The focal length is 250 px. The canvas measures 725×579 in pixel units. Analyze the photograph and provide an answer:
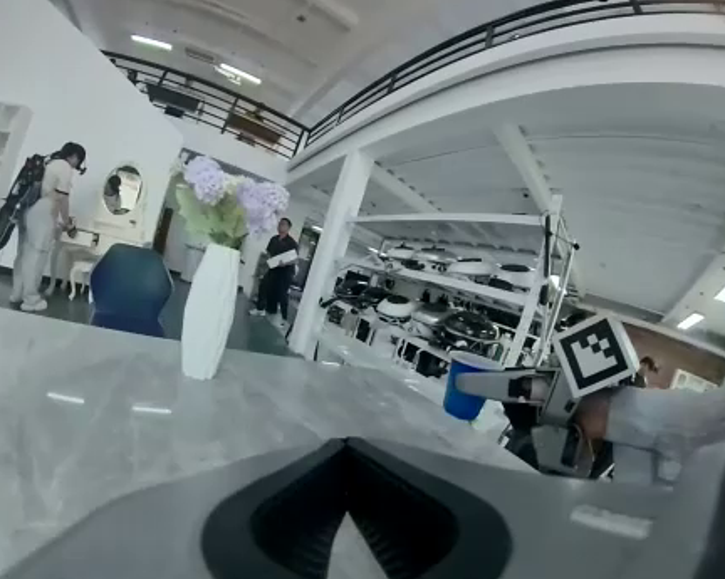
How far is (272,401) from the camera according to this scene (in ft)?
1.180

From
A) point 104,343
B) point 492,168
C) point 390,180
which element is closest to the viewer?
point 104,343

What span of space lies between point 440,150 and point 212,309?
2947mm

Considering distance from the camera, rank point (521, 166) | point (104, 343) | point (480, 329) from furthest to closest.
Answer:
point (521, 166) → point (480, 329) → point (104, 343)

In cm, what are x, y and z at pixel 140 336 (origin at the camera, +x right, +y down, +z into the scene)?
(-42.9, 8.2, 38.0)

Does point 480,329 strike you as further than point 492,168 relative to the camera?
No

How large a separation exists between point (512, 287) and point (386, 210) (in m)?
3.831

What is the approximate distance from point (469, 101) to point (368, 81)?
12.917ft

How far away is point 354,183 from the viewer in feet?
8.829

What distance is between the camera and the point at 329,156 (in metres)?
3.142

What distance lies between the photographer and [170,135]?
2277mm

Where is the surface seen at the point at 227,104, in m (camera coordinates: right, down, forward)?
(-2.455, -3.585, 3.918)

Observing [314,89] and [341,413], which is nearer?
[341,413]

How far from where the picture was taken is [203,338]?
1.084 feet

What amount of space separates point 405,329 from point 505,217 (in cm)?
93.4

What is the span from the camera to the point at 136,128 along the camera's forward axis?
1.998 metres

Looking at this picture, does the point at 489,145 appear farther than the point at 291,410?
Yes

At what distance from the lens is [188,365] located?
0.330 meters

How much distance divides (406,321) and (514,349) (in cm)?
82.6

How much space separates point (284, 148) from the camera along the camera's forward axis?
14.766ft

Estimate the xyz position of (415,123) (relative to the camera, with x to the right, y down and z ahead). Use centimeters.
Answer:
(46.0, -140.7, 197.0)

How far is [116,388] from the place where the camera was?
226mm

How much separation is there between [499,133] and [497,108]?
291 mm
